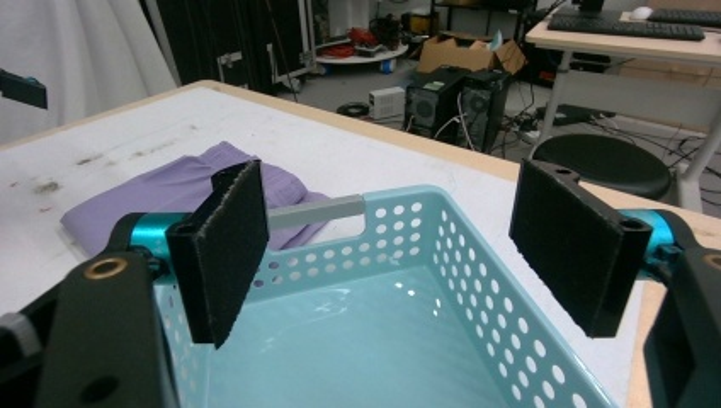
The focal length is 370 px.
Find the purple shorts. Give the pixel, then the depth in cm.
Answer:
[170,199], 41.7 cm

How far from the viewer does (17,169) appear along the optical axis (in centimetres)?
49.9

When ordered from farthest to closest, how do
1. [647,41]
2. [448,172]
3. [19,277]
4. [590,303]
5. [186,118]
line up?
[647,41] → [186,118] → [448,172] → [19,277] → [590,303]

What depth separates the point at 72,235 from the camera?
1.227 ft

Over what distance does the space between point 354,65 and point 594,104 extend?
2.036 meters

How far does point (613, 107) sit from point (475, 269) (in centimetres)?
175.8

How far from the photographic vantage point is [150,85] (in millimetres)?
1877

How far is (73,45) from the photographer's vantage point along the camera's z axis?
154.8 centimetres

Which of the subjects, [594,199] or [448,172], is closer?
[594,199]

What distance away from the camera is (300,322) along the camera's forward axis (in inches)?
11.56

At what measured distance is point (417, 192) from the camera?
0.963 feet

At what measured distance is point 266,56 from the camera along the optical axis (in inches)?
90.88

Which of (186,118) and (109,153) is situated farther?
(186,118)

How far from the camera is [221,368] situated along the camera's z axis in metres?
0.264

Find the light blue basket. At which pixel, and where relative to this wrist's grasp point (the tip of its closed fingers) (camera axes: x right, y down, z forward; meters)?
(356, 339), offset (-0.011, 0.094, 0.170)

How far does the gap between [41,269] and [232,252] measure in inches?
14.90

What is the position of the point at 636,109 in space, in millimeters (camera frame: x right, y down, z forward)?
(1182, -407, 1556)

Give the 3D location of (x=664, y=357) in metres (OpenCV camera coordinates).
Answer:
(0.057, 0.029, 0.069)

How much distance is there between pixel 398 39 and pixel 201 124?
2.895m
